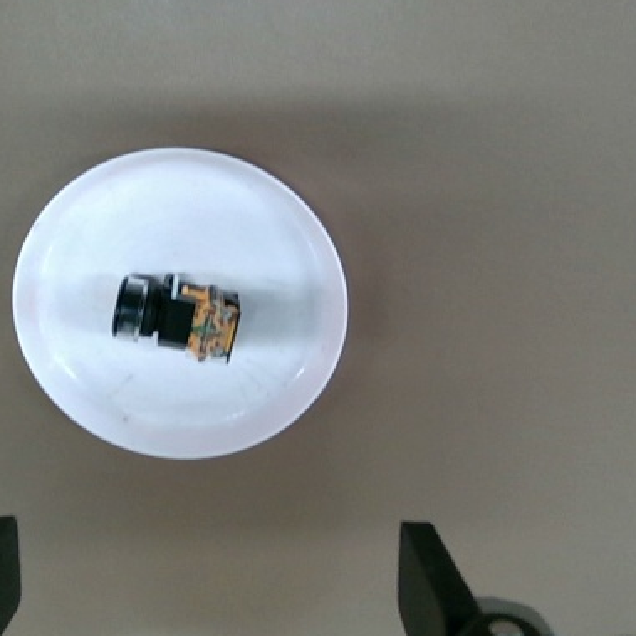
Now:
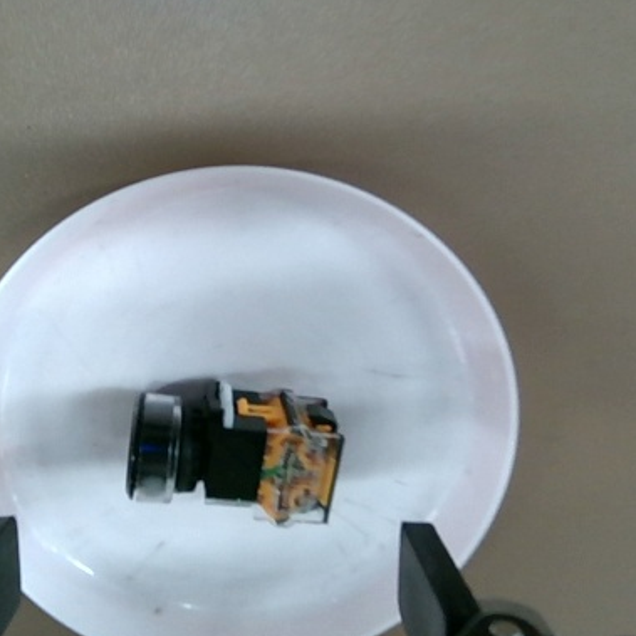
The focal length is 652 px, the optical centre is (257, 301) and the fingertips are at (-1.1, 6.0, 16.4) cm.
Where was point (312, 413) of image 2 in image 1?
[226, 298]
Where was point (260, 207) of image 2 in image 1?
[206, 173]
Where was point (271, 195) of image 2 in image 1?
[213, 166]
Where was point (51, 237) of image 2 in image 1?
[79, 180]
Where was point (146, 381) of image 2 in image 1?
[129, 271]
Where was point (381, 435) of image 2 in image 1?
[271, 320]
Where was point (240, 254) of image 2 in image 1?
[192, 200]
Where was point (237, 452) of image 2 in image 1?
[177, 314]
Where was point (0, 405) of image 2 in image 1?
[41, 277]
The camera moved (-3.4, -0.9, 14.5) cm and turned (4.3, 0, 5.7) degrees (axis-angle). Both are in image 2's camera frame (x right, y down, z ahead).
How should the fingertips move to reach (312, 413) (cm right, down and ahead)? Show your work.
Same point in image 1: (226, 298)
Lens distortion: small
With the camera's turn undone = (226, 298) rotated by (-4.3, 0, -5.7) degrees = (228, 350)
Parallax in x = 228 - 312 = -84 px
Pixels from centre = 228 - 257 = -29 px
Depth = (focal length * move right - pixels from centre * move ahead) / parallax = (652 * (-3.4) - (-29) * 14.5) / (-84) = (-2216.8 - (-420.5)) / (-84) = -1796.3 / (-84) = 21.4 cm
Right of the camera = (x - centre x) * depth / focal length = (312 - 257) * 21.4 / 652 = 1.8 cm
Down from the camera = (y - centre y) * depth / focal length = (413 - 301) * 21.4 / 652 = 3.7 cm
Offset = (right, down, depth) - fingertips = (1.8, 3.7, 21.4) - (-1.1, 6.0, 16.4) = (2.9, -2.3, 5.0) cm
Between the fingers? no
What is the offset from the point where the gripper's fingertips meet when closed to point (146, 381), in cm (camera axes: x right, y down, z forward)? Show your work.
Same point in image 1: (129, 271)
Lens distortion: small
With the camera's turn undone = (129, 271) rotated by (-4.3, 0, -5.7) degrees = (129, 333)
Parallax in y = 333 - 381 = -48 px
Pixels from centre = 333 - 301 = 32 px
Depth = (focal length * move down - pixels from centre * move ahead) / parallax = (652 * (-0.9) - 32 * 14.5) / (-48) = (-586.8 - 464) / (-48) = -1050.8 / (-48) = 21.9 cm
Right of the camera = (x - centre x) * depth / focal length = (146 - 257) * 21.9 / 652 = -3.7 cm
Down from the camera = (y - centre y) * depth / focal length = (381 - 301) * 21.9 / 652 = 2.7 cm
Offset = (right, down, depth) - fingertips = (-3.7, 2.7, 21.9) - (-1.1, 6.0, 16.4) = (-2.6, -3.3, 5.5) cm
Between the fingers? no
